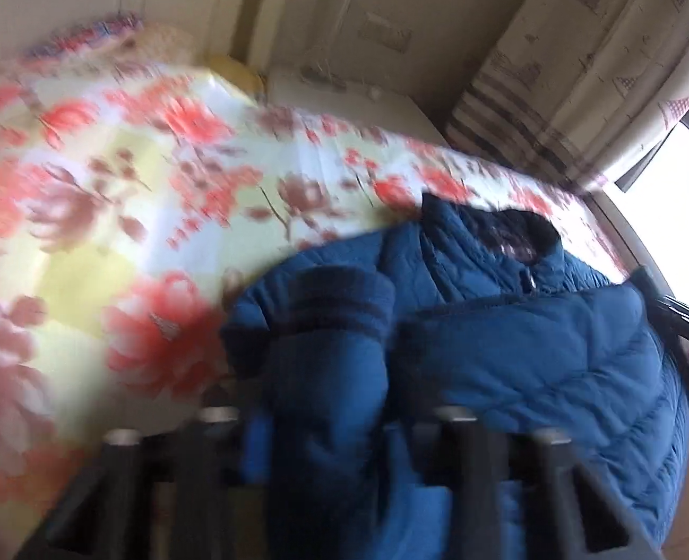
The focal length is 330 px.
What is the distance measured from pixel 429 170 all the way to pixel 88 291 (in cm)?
37.0

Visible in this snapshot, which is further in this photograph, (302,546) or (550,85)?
(550,85)

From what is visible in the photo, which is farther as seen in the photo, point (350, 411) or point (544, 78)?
point (544, 78)

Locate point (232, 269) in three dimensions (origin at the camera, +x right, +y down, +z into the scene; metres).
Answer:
(-0.070, -0.007, 0.198)

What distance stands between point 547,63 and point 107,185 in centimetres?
103.3

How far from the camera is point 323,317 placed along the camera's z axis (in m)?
0.12

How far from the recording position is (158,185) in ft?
0.67

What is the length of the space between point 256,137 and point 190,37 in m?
0.73

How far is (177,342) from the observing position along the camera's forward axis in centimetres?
16.0

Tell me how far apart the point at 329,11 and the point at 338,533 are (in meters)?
1.09

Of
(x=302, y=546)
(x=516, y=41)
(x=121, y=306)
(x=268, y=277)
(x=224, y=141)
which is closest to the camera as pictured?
(x=302, y=546)

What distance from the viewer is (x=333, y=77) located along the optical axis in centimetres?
87.9

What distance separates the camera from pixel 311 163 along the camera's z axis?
30.1 cm

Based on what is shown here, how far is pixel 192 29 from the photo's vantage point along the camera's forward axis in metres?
0.66

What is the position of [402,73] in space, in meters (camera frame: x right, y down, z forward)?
(0.205, -0.711, 0.954)

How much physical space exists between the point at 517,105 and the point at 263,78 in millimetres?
745

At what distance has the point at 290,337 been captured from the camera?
121mm

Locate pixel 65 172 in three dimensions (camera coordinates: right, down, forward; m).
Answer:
(-0.181, -0.069, 0.145)

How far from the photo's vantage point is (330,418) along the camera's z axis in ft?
0.33

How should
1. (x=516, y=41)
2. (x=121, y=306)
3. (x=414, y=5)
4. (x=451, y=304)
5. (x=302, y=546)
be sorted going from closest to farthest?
1. (x=302, y=546)
2. (x=121, y=306)
3. (x=451, y=304)
4. (x=516, y=41)
5. (x=414, y=5)

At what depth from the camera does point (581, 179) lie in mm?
545

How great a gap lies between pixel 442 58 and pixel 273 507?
124.4 centimetres

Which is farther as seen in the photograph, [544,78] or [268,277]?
[544,78]
